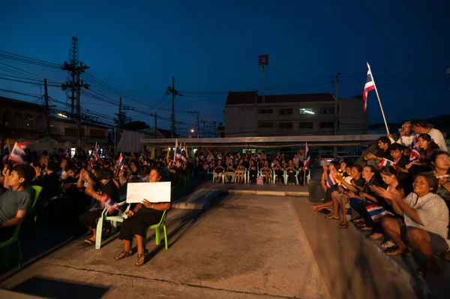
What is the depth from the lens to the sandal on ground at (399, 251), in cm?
340.8
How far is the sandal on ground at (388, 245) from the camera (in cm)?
373.5
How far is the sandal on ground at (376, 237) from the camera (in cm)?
412.9
